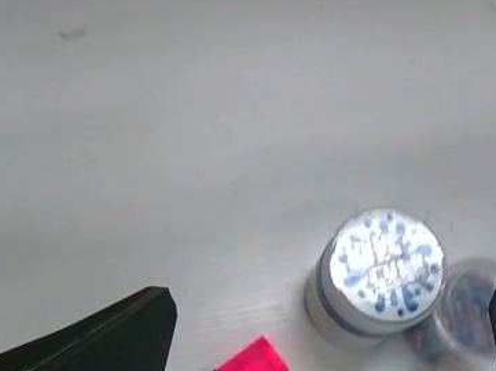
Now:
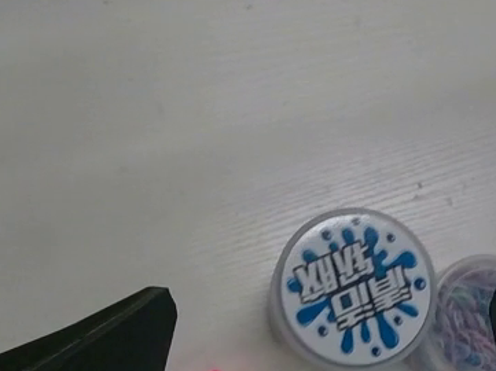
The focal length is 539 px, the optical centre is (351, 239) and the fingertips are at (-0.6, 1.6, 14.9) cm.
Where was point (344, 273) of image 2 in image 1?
[380, 253]
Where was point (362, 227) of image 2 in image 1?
[394, 222]
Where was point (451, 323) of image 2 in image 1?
[453, 309]
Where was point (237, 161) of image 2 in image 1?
[288, 176]
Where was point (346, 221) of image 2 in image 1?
[383, 216]
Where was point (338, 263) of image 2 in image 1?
[376, 245]
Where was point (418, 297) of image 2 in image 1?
[433, 276]
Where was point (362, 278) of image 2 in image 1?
[392, 258]
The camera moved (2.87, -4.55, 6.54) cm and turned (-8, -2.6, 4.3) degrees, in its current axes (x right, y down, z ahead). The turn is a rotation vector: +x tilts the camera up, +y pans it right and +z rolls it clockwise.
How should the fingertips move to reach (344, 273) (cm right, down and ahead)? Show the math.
Same point in image 1: (380, 253)
Lens distortion: small
Without the rotation = (380, 253) rotated by (8, 2.6, -4.3) degrees = (403, 174)
Parallax in y = 174 - 273 = -99 px
Pixels from centre = 174 - 239 = -65 px
Depth = (focal length * move down - pixels from centre * move ahead) / parallax = (539 * (-4.55) - (-65) * 6.54) / (-99) = (-2452.45 - (-425.1)) / (-99) = -2027.35 / (-99) = 20.5 cm
Right of the camera = (x - centre x) * depth / focal length = (344 - 351) * 20.5 / 539 = -0.3 cm
Down from the camera = (y - centre y) * depth / focal length = (273 - 239) * 20.5 / 539 = 1.3 cm
From the fingertips = (right, down, depth) - fingertips = (-0.3, 1.3, 20.5) - (-0.6, 1.6, 14.9) = (0.3, -0.3, 5.6) cm
Would the fingertips close on that exact spot? no
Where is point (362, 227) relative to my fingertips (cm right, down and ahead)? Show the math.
Same point in image 1: (394, 222)
Lens distortion: small
Without the rotation = (394, 222) rotated by (8, 2.6, -4.3) degrees = (415, 141)
Parallax in y = 141 - 227 = -86 px
Pixels from centre = 141 - 239 = -98 px
Depth = (focal length * move down - pixels from centre * move ahead) / parallax = (539 * (-4.55) - (-98) * 6.54) / (-86) = (-2452.45 - (-640.92)) / (-86) = -1811.53 / (-86) = 21.1 cm
Right of the camera = (x - centre x) * depth / focal length = (362 - 351) * 21.1 / 539 = 0.4 cm
Down from the camera = (y - centre y) * depth / focal length = (227 - 239) * 21.1 / 539 = -0.5 cm
From the fingertips = (right, down, depth) - fingertips = (0.4, -0.5, 21.1) - (-0.6, 1.6, 14.9) = (1.0, -2.1, 6.2) cm
Would the fingertips close on that exact spot? no
